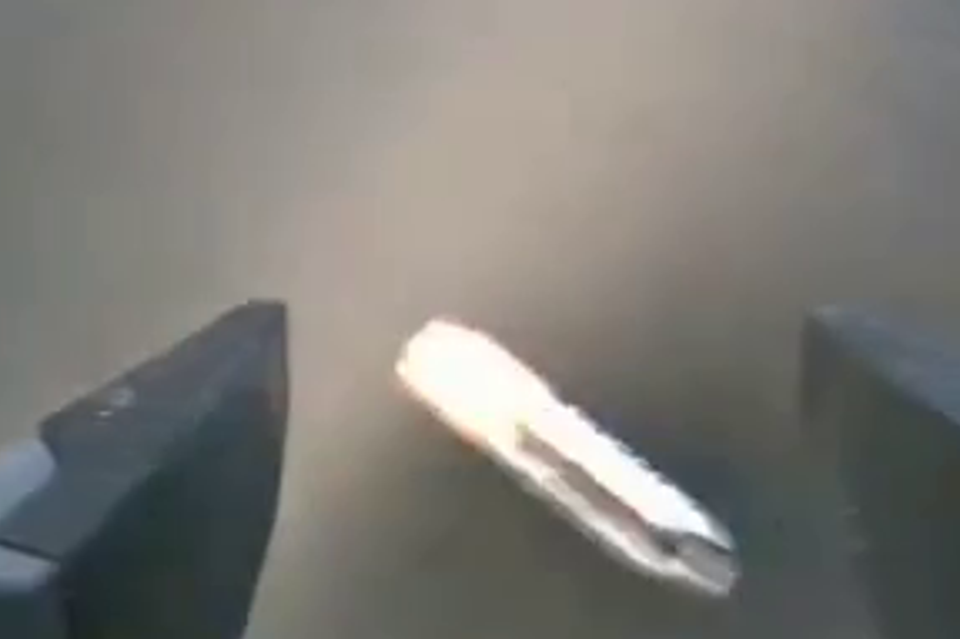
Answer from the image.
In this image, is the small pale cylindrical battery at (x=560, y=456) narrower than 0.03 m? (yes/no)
Yes.

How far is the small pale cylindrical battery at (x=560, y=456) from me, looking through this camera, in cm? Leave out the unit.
16.9

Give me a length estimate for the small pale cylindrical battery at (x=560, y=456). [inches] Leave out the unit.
2.5

